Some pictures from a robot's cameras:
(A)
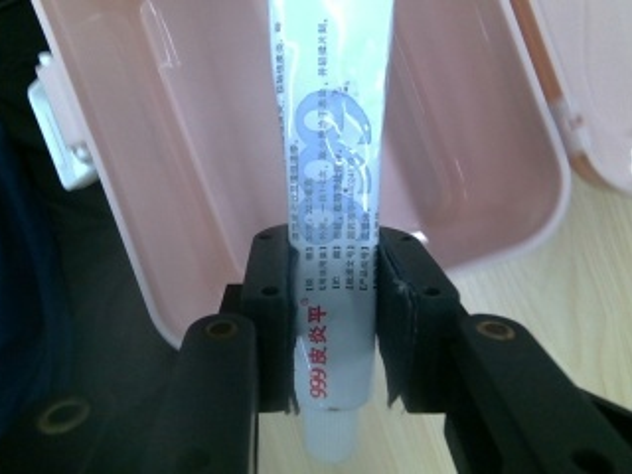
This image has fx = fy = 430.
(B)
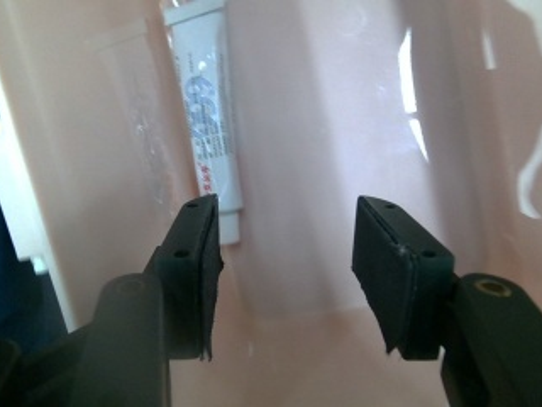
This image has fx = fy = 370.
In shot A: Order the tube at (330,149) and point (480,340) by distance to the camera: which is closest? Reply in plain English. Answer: Point (480,340), it seems.
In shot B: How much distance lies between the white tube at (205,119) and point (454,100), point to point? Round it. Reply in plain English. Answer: That's roughly 0.13 m.
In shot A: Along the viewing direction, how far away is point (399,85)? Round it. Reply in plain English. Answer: Depth: 0.27 m.
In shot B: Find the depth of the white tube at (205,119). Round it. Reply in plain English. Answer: It's roughly 0.19 m from the lens.
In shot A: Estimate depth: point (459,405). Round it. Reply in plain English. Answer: Looks like 0.07 m.
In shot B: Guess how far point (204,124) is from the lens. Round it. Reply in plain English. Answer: Around 0.19 m.
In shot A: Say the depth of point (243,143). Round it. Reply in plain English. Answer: Estimated at 0.27 m.
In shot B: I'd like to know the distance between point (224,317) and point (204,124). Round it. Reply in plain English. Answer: Estimated: 0.11 m.
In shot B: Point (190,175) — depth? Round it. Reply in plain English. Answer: Its depth is about 0.20 m.
